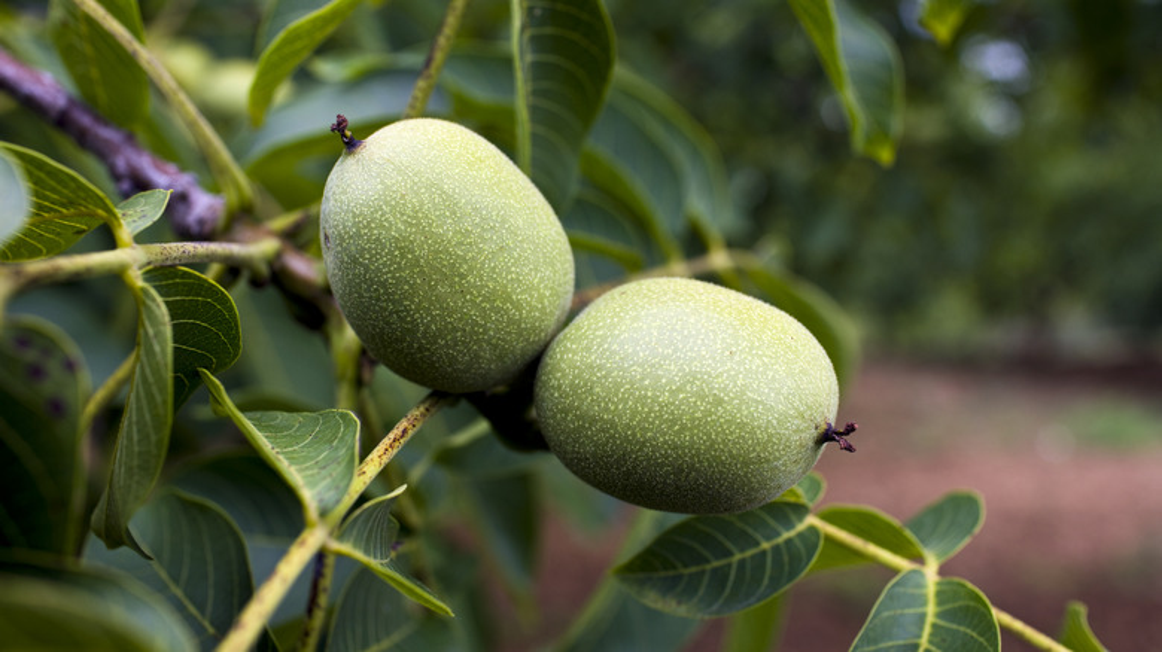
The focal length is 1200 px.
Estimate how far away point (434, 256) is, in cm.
19.3
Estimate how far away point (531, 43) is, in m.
0.244
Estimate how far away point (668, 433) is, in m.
0.191
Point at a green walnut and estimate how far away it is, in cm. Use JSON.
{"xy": [687, 398], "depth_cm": 19.1}
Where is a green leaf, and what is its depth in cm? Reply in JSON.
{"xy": [140, 424], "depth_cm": 18.1}
